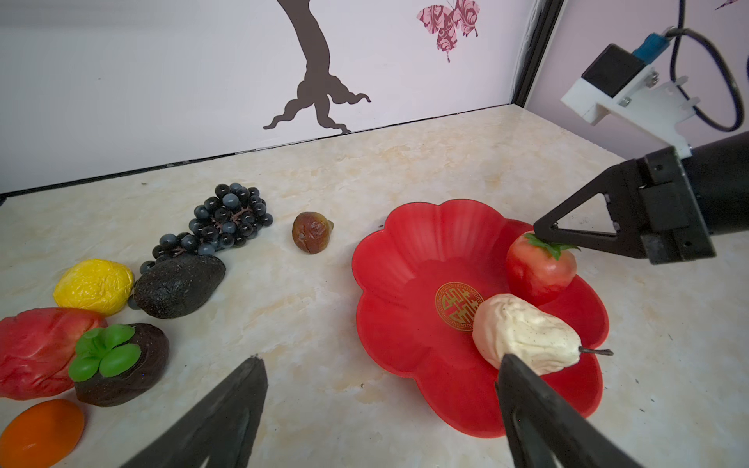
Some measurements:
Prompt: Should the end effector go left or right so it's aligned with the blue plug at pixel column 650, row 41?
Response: right

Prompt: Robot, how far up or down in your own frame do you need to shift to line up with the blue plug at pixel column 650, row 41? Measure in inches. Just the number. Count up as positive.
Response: 4.5

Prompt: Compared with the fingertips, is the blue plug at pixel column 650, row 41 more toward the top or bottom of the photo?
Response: top

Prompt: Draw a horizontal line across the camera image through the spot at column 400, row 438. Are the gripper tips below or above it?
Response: above

